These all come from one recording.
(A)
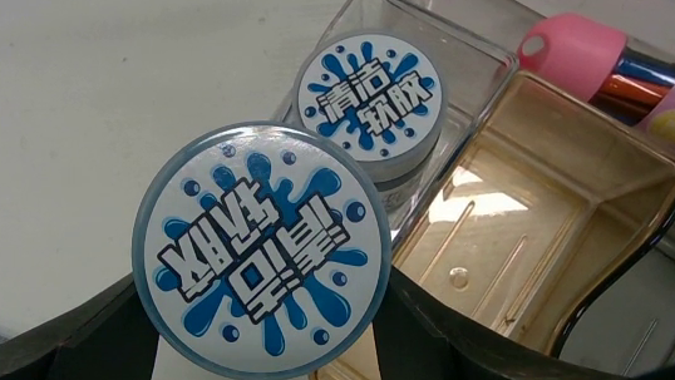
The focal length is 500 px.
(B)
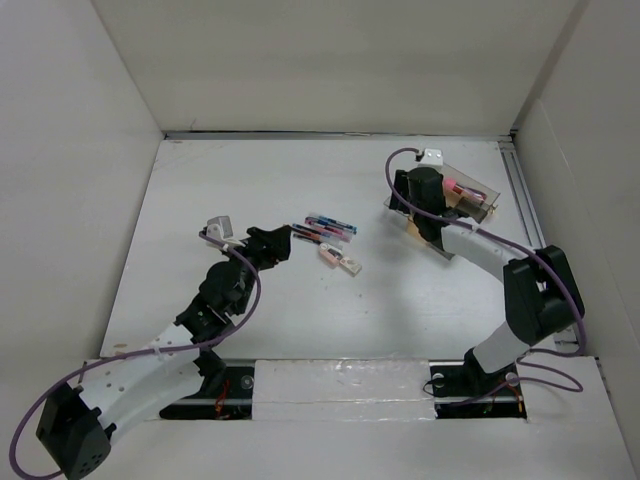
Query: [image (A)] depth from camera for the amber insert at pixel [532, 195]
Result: Approximately 26.3 centimeters.
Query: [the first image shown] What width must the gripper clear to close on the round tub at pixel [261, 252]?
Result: 6.2 centimeters
